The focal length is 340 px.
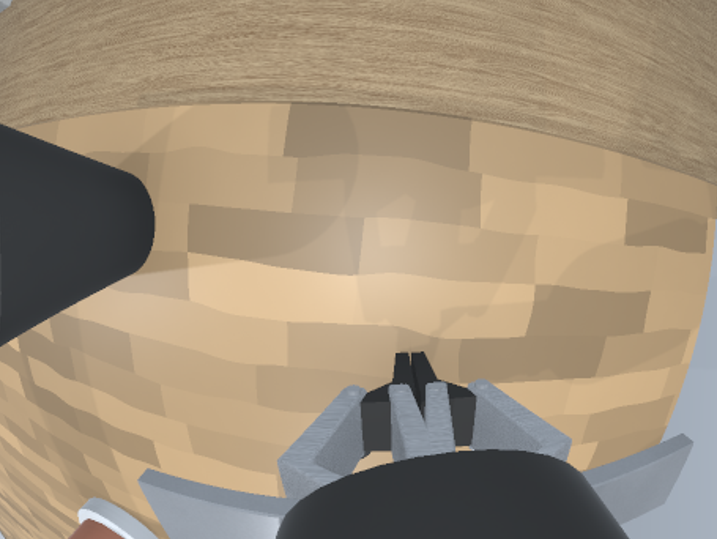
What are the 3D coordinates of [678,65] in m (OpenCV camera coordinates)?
(1.016, -0.636, 0.583)

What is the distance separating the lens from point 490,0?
0.617 meters

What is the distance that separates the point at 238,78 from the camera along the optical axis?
0.690m

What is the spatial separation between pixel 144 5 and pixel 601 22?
136.2 cm

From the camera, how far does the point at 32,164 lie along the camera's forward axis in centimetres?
6.3

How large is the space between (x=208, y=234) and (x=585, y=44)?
3.286 feet

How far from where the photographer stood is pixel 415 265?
13.4 centimetres

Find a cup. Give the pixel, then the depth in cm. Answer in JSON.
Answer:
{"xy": [46, 230], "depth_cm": 6.8}

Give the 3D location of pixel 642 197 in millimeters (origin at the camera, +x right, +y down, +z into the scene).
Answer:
(138, -32, 122)

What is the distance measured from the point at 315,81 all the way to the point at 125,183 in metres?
0.687

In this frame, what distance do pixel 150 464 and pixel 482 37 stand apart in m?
0.931

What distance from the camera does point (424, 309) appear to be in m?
0.136

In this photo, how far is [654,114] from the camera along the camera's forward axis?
62.7 centimetres

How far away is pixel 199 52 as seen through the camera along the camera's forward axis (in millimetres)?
682

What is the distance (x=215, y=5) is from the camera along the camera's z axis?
2.156ft
